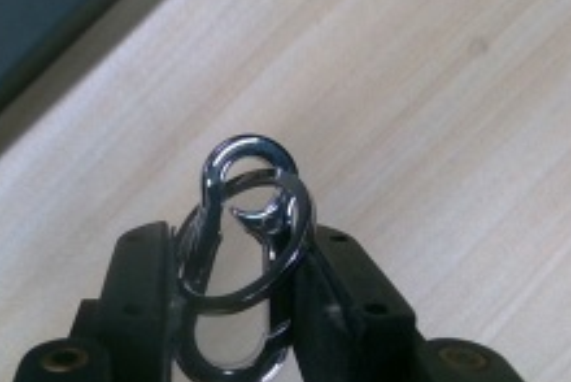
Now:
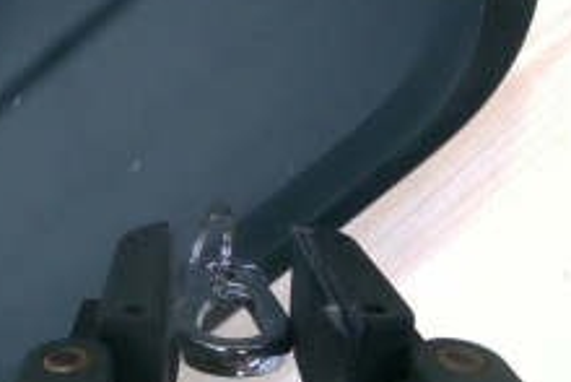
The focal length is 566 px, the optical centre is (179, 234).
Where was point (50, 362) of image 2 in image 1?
on the gripper
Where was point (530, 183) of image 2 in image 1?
out of view
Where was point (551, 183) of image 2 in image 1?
out of view
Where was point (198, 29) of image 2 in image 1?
out of view
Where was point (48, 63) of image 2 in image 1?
out of view
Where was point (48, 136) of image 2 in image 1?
out of view
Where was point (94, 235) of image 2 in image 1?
out of view
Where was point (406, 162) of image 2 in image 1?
out of view
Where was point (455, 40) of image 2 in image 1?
out of view
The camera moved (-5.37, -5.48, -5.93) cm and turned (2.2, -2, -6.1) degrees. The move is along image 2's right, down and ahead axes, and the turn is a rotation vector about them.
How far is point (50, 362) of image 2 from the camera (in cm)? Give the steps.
In image 1: it moves with the camera, so can't triangulate
Depth ~ 7.2 cm
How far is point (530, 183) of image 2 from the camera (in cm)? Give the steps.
In image 1: out of view, so can't triangulate
Depth ~ 22.0 cm
